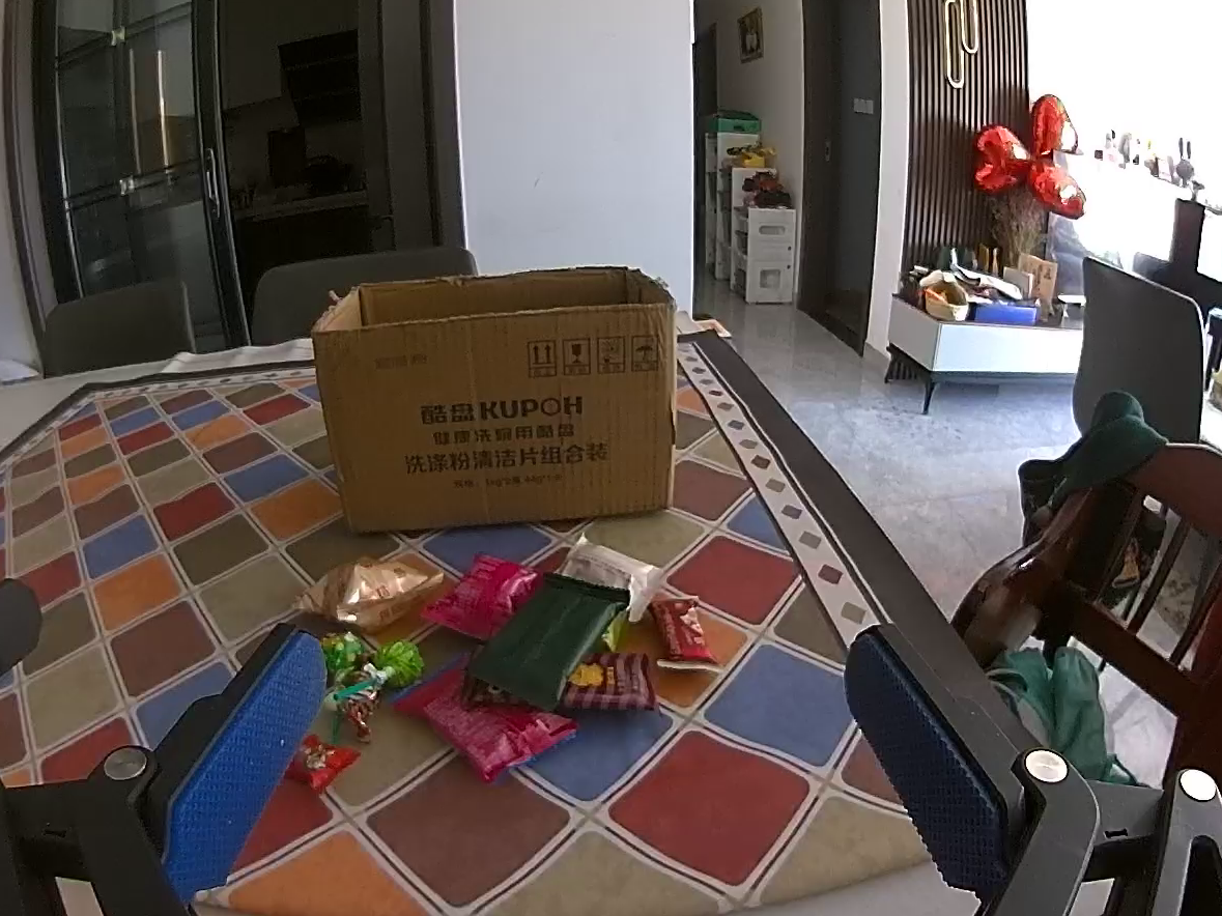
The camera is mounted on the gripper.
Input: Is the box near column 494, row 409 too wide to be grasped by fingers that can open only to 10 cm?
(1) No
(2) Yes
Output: (2)
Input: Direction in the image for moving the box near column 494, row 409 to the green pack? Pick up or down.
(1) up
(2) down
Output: (2)
